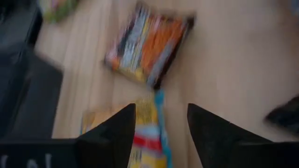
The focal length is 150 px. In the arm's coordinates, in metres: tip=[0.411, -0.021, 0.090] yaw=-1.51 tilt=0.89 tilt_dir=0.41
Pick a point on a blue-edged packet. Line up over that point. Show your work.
Blue-edged packet: at (149, 133)
Going straight down, the gripper lands at: (188, 132)
Error right in the image ≈ -0.037 m
Error up in the image ≈ -0.004 m
Image right, in the arm's axes = (cos(yaw), sin(yaw)) = (cos(-1.51), sin(-1.51)) = (0.061, -0.998)
Image up, in the arm's axes = (-sin(yaw), cos(yaw)) = (0.998, 0.061)
Move = error right * image right + error up * image up = -0.037 * (0.061, -0.998) + (-0.004) * (0.998, 0.061) = (-0.006, 0.037) m
Target = tip + move = (0.411, -0.021) + (-0.006, 0.037) = (0.405, 0.016) m
Distance to move = sqrt((-0.006)^2 + 0.037^2) = 0.037 m
Already lined up (within 0.02 m)? 0.037 >= 0.02, so no
